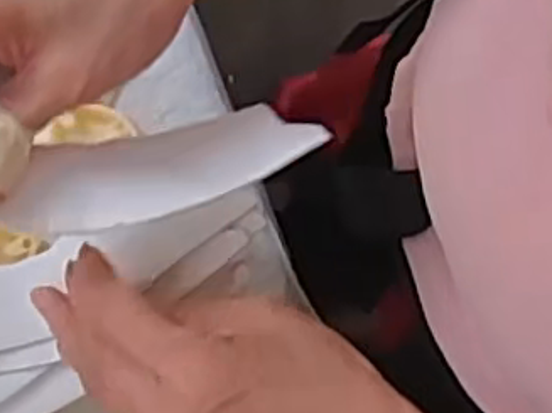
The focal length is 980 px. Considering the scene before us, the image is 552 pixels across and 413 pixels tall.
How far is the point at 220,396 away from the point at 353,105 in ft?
2.827

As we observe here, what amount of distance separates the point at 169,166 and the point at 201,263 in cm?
7.7

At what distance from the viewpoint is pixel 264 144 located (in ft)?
1.152

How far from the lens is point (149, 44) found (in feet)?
0.994

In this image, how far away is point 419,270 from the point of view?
1.443 ft

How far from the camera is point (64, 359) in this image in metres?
0.395

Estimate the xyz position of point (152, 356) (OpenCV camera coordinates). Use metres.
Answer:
(-0.043, 0.053, 0.344)

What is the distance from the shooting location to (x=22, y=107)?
11.81 inches

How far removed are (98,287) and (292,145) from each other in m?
0.088

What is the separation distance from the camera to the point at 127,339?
34.9cm

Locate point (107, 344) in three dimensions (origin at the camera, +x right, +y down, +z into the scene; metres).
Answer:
(-0.061, 0.050, 0.354)

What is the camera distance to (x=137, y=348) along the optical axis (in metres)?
0.347

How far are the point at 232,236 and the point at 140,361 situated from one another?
8.9cm

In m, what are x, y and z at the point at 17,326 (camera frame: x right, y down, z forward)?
(-0.104, 0.049, 0.390)

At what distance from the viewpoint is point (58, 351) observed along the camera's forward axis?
0.397 meters

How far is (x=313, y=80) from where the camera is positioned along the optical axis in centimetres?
117.9
